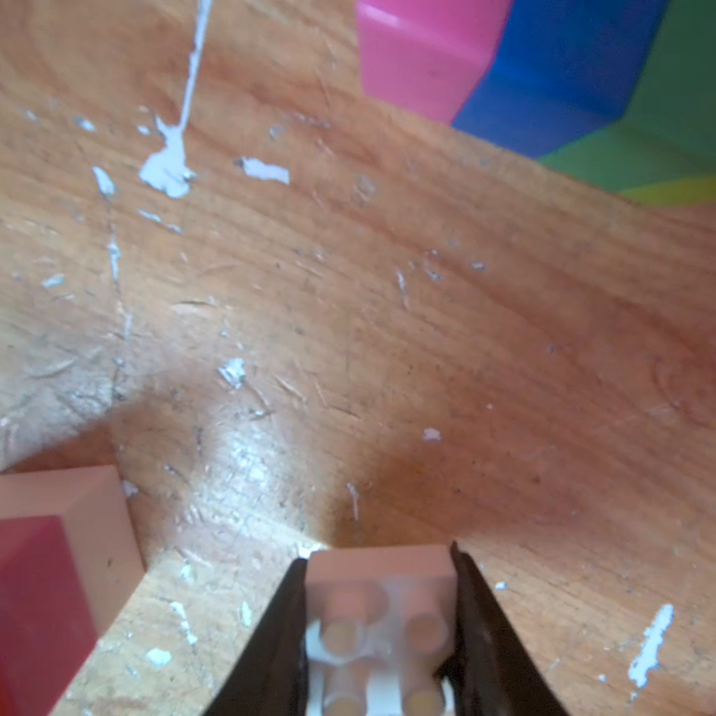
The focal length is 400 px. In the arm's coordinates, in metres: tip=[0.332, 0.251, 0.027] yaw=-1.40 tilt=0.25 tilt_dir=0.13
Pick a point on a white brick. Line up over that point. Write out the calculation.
White brick: at (379, 626)
Going straight down, the gripper lands at: (384, 577)
Gap right in the picture: about -0.001 m
Gap up in the picture: about 0.001 m
Picture right, in the arm's axes = (cos(yaw), sin(yaw)) = (cos(-1.40), sin(-1.40)) = (0.170, -0.985)
Picture up, in the arm's axes = (-sin(yaw), cos(yaw)) = (0.985, 0.170)
Move = gap right * picture right + gap up * picture up = -0.001 * (0.170, -0.985) + 0.001 * (0.985, 0.170) = (0.001, 0.001) m
Target = tip + move = (0.332, 0.251) + (0.001, 0.001) = (0.333, 0.252) m
Length of the move = sqrt(0.001^2 + 0.001^2) = 0.001 m
Lined up to begin with (within 0.02 m)? 0.001 < 0.02, so yes
